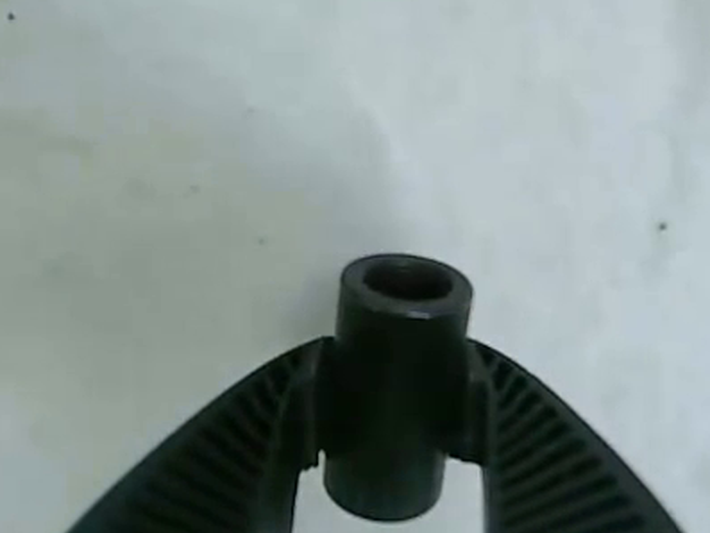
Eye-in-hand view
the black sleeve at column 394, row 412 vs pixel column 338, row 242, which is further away pixel column 338, row 242
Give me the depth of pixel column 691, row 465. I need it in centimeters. approximately 14.7 centimeters
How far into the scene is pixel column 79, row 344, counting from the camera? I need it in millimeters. approximately 150 millimeters
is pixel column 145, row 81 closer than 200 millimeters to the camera yes
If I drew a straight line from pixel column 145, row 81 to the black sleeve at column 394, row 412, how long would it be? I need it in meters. approximately 0.064 meters
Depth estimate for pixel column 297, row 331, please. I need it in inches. approximately 5.7 inches
